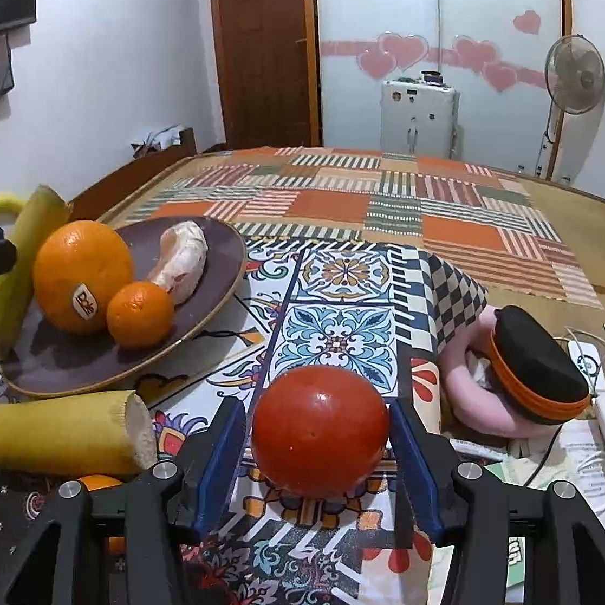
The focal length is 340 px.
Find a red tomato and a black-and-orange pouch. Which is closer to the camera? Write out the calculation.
Red tomato: pixel (320, 432), depth: about 9.6 cm
Black-and-orange pouch: pixel (538, 364), depth: about 25.2 cm
Compare the depths: 9.6 < 25.2
Closer: red tomato
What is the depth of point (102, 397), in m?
0.11
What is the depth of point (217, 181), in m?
0.92
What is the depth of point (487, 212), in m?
0.73
